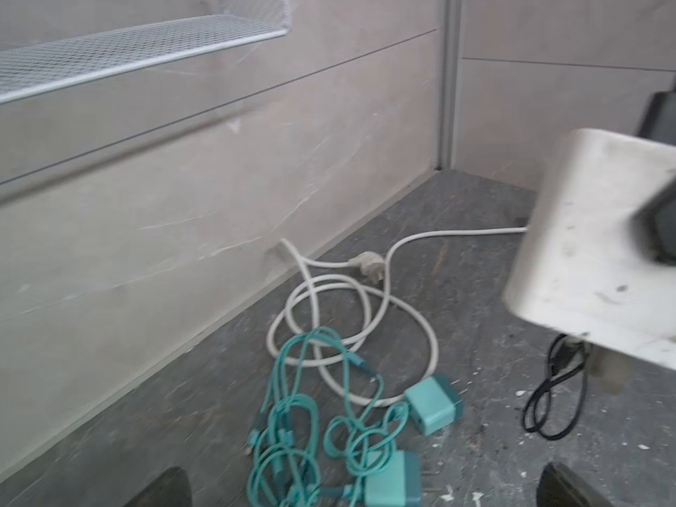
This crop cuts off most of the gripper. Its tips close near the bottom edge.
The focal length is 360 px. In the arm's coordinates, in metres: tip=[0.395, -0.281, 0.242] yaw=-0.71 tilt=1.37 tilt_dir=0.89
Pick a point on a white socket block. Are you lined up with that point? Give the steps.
White socket block: at (585, 286)
Going straight down, the gripper lands: below the picture
Error right in the picture ≈ 0.071 m
Error up in the picture ≈ 0.041 m
Picture right, in the arm's axes = (cos(yaw), sin(yaw)) = (cos(-0.71), sin(-0.71)) = (0.758, -0.652)
Picture up, in the arm's axes = (-sin(yaw), cos(yaw)) = (0.652, 0.758)
Move = error right × picture right + error up × picture up = 0.071 × (0.758, -0.652) + 0.041 × (0.652, 0.758) = (0.081, -0.015) m
New position = tip + move = (0.395, -0.281) + (0.081, -0.015) = (0.476, -0.296) m
Length of the move = √(0.081² + (-0.015)²) = 0.082 m
Lined up (within 0.02 m)? 0.082 ≥ 0.02, so no
